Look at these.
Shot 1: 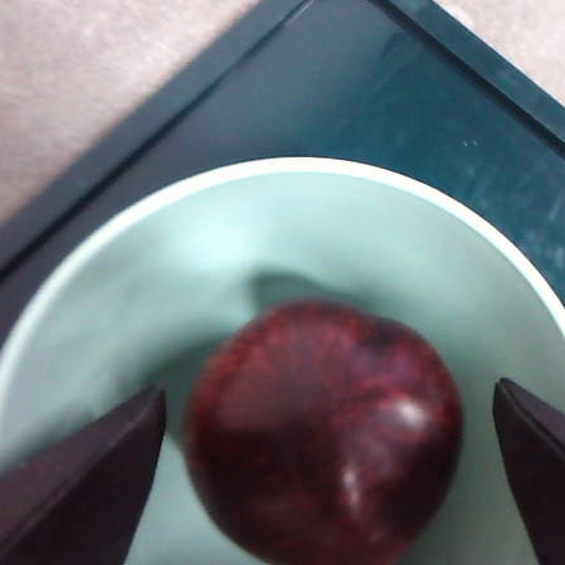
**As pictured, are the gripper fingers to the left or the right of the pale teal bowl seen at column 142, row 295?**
Right

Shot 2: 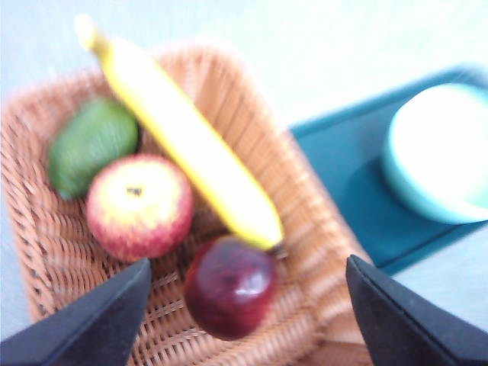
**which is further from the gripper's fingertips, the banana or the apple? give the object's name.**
The banana

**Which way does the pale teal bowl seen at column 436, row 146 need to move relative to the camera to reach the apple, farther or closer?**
Closer

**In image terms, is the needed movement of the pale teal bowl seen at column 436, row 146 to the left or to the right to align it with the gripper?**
Left

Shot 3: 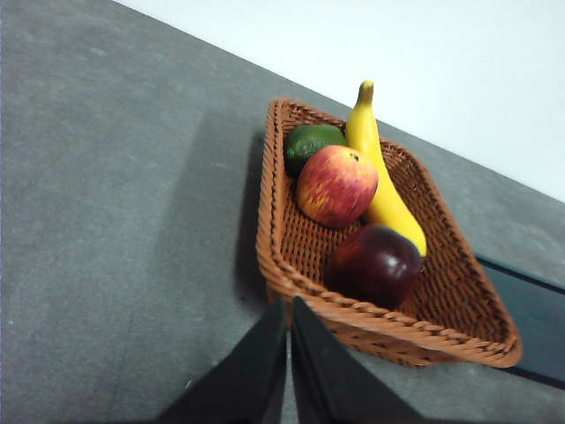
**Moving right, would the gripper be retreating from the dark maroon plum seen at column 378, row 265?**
No

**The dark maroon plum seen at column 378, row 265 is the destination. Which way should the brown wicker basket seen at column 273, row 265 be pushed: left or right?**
Right

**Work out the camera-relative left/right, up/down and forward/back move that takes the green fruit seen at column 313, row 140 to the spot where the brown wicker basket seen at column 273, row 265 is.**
Left by 33 mm, down by 101 mm and back by 168 mm

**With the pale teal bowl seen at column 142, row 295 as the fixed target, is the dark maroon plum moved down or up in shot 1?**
Up

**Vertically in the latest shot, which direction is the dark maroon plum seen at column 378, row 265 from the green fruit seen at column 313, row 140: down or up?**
Down

